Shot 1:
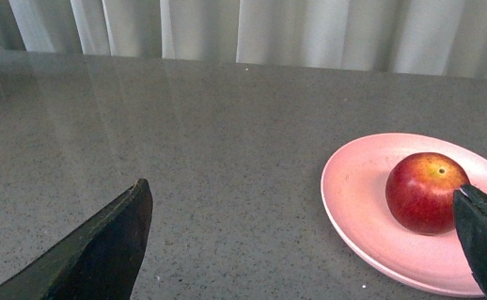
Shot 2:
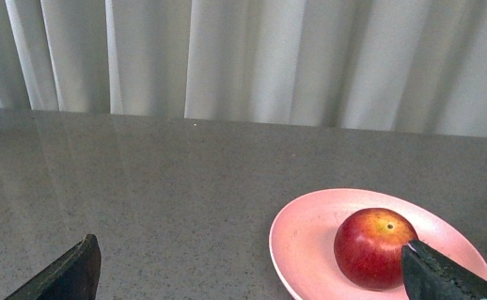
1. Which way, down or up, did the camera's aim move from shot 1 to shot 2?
Up
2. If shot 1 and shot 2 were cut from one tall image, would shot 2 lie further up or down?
Up
